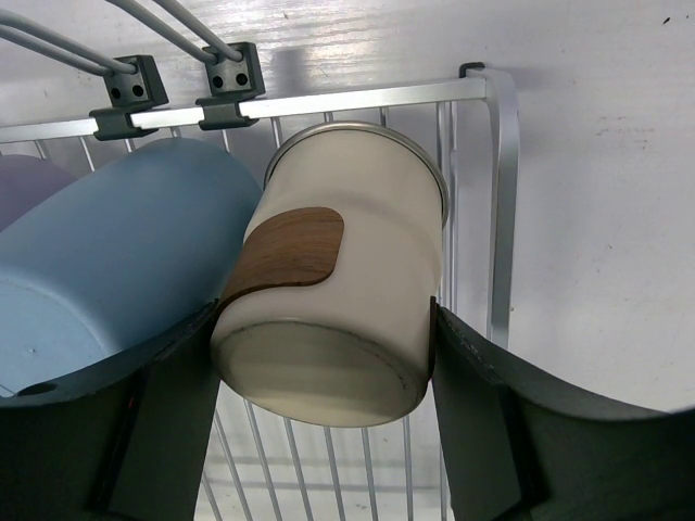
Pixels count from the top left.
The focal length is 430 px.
Looking through the camera, which side of the mug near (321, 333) does the light blue cup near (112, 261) not sit on, right or left?
(1) left
(2) right
-> (2) right
If the light blue cup were nudged away from the picture's centre line, which way would it travel, left or right?
(1) left
(2) right
-> (1) left
